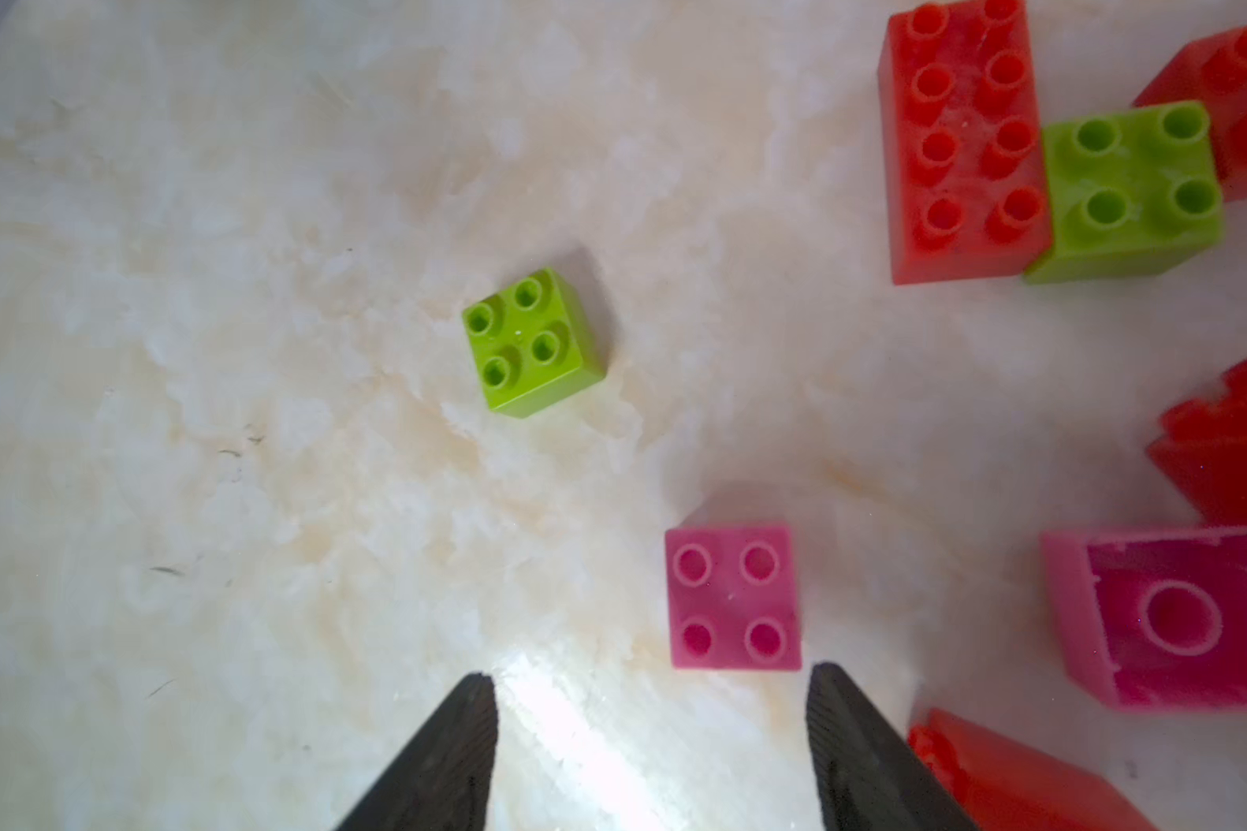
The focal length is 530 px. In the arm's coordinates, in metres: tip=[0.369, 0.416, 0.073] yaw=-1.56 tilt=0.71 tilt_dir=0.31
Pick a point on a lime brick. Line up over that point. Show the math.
Lime brick: pixel (1136, 195)
Spot straight below the gripper: (690, 655)
Error right in the image ≈ 0.105 m
Error up in the image ≈ 0.098 m
Image right, in the arm's axes = (cos(yaw), sin(yaw)) = (cos(-1.56), sin(-1.56)) = (0.011, -1.000)
Image up, in the arm's axes = (-sin(yaw), cos(yaw)) = (1.000, 0.011)
Move = error right · image right + error up · image up = 0.105 · (0.011, -1.000) + 0.098 · (1.000, 0.011) = (0.099, -0.104) m
Target = tip + move = (0.369, 0.416) + (0.099, -0.104) = (0.468, 0.312) m
Distance to move = √(0.099² + (-0.104)²) = 0.144 m
Lined up already (within 0.02 m)? 0.144 ≥ 0.02, so no
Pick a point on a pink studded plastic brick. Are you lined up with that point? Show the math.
Pink studded plastic brick: pixel (1167, 602)
Spot straight below the gripper: (690, 655)
Error right in the image ≈ 0.100 m
Error up in the image ≈ 0.015 m
Image right, in the arm's axes = (cos(yaw), sin(yaw)) = (cos(-1.56), sin(-1.56)) = (0.011, -1.000)
Image up, in the arm's axes = (-sin(yaw), cos(yaw)) = (1.000, 0.011)
Move = error right · image right + error up · image up = 0.100 · (0.011, -1.000) + 0.015 · (1.000, 0.011) = (0.016, -0.100) m
Target = tip + move = (0.369, 0.416) + (0.016, -0.100) = (0.385, 0.316) m
Distance to move = √(0.016² + (-0.100)²) = 0.101 m
Lined up (within 0.02 m)? 0.101 ≥ 0.02, so no
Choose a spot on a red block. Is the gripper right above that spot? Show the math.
Red block: pixel (967, 202)
Spot straight below the gripper: (690, 655)
Error right in the image ≈ 0.071 m
Error up in the image ≈ 0.101 m
Image right, in the arm's axes = (cos(yaw), sin(yaw)) = (cos(-1.56), sin(-1.56)) = (0.011, -1.000)
Image up, in the arm's axes = (-sin(yaw), cos(yaw)) = (1.000, 0.011)
Move = error right · image right + error up · image up = 0.071 · (0.011, -1.000) + 0.101 · (1.000, 0.011) = (0.102, -0.070) m
Target = tip + move = (0.369, 0.416) + (0.102, -0.070) = (0.471, 0.346) m
Distance to move = √(0.102² + (-0.070)²) = 0.124 m
Lined up (within 0.02 m)? 0.124 ≥ 0.02, so no
